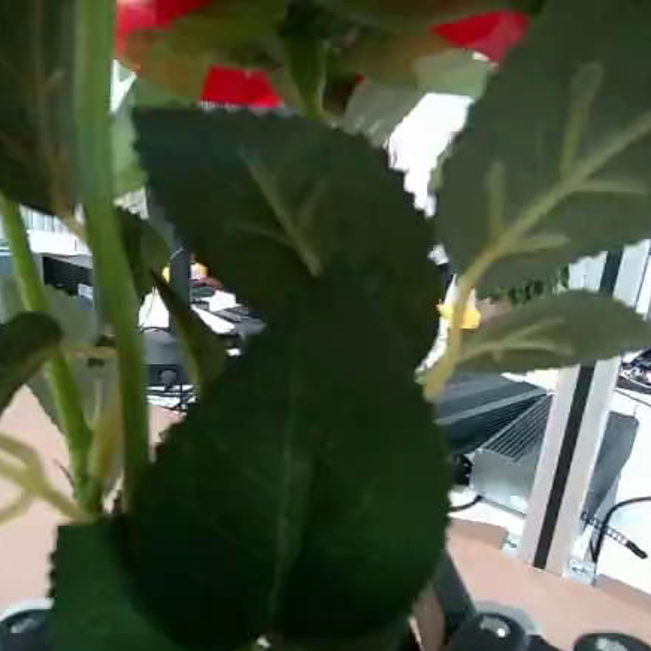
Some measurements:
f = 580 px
How far is the stem located at <90, 44> from me, looking through this camera? Report lengths in cm. Round it. Write numbers in words. Answer: seven centimetres
To line the hand up with the stem located at <90, 44>, how far left or right, and how far up or down? Report lengths in cm. Round it. Write numbers in words. Answer: left: two centimetres and up: ten centimetres
